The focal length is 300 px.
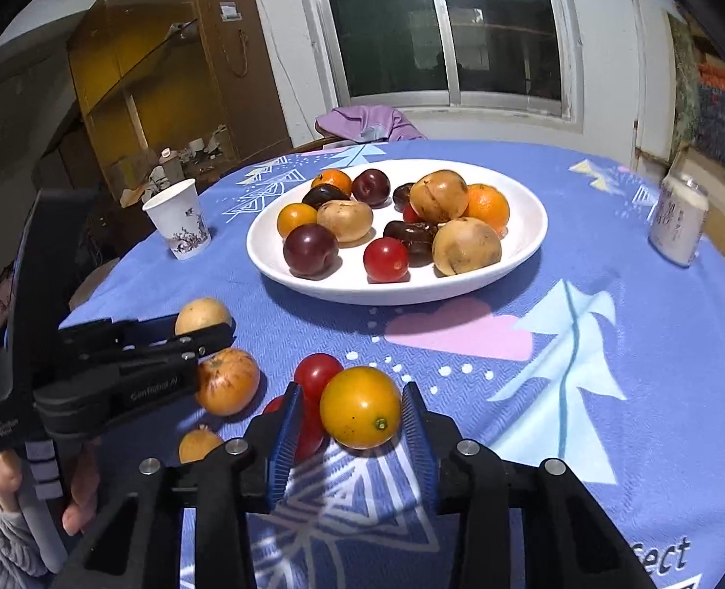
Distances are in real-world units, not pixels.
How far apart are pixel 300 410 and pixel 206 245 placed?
303 millimetres

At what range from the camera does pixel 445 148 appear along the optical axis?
0.463 metres

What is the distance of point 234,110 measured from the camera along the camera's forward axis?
96.7cm

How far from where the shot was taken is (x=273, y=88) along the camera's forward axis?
1152 millimetres

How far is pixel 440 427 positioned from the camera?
0.086m

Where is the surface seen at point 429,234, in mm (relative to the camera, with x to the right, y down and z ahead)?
(46, -42, 201)

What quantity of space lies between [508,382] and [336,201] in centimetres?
19.0

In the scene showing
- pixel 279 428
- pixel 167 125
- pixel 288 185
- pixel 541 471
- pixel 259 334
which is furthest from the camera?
pixel 167 125

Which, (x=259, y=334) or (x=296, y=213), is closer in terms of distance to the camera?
(x=259, y=334)

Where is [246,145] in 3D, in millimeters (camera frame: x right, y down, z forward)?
(-480, -640, 1093)

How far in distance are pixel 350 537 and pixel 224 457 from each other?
0.071 metres

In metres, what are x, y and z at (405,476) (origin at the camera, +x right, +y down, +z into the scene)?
(0.020, 0.080, 0.114)

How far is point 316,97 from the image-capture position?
120.1cm

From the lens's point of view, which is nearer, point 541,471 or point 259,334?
point 541,471

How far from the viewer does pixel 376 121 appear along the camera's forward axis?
964mm

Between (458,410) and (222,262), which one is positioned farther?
(222,262)

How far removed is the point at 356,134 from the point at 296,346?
1.048 metres

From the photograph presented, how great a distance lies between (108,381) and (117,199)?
2.035 metres

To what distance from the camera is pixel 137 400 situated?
0.313ft

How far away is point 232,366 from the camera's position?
145 mm

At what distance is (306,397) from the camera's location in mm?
130

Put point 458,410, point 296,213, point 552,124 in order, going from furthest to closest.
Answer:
point 552,124, point 296,213, point 458,410

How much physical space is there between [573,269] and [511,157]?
1.004ft
